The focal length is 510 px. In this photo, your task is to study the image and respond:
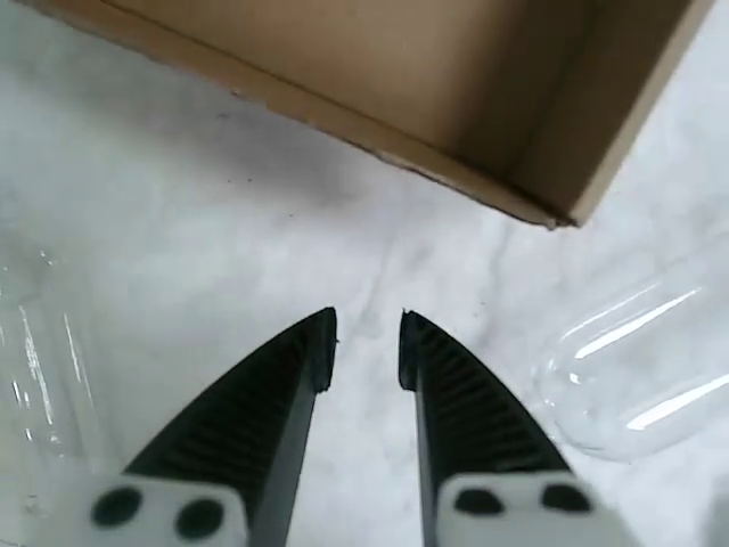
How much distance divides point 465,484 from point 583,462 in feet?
0.404

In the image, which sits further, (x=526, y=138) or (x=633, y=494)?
(x=633, y=494)

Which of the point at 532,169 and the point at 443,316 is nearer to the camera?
the point at 532,169

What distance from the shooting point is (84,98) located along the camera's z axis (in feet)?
0.507

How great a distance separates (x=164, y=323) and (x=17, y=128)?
75mm

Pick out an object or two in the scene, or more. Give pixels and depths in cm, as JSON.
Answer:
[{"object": "cardboard box", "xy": [456, 70], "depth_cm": 14.4}]

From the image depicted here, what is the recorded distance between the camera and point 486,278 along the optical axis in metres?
0.163

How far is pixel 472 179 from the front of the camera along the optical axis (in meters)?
0.117

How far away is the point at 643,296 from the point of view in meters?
0.162

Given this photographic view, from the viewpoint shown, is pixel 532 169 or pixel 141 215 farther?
pixel 141 215

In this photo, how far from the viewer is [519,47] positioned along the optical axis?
0.142m

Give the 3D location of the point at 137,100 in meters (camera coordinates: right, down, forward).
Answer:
(-0.071, -0.052, 0.154)

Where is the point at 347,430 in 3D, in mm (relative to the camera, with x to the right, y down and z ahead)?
(-10, 56, 183)

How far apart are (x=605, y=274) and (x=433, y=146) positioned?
0.221 feet

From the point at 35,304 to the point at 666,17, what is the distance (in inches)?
7.70

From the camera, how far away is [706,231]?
0.509ft

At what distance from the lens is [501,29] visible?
14.1 cm

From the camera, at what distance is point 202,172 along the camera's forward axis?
0.521 feet
